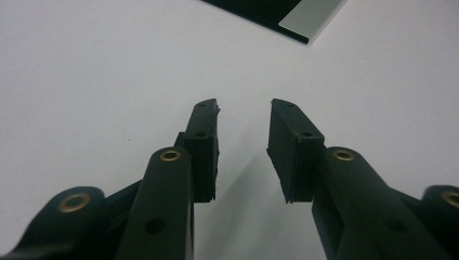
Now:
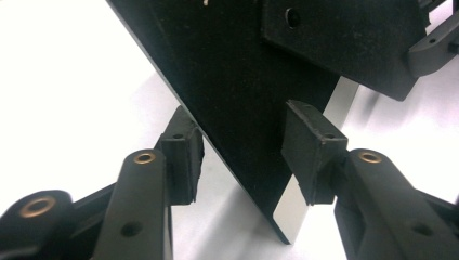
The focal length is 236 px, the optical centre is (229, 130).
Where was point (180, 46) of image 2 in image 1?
out of view
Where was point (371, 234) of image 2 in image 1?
on the gripper
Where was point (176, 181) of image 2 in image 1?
on the gripper
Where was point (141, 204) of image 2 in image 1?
on the gripper
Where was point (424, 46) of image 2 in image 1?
out of view
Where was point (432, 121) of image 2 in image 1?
out of view
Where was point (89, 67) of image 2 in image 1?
out of view
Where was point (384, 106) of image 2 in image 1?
out of view
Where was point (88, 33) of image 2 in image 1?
out of view
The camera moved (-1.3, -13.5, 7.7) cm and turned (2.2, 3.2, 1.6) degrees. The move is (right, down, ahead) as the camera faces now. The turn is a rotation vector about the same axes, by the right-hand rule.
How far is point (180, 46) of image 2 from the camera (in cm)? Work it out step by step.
Match in image 1: out of view, so can't triangulate
Estimated depth: about 7.3 cm
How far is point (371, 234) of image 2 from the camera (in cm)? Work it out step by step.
Match in image 1: it moves with the camera, so can't triangulate
Estimated depth: about 5.7 cm
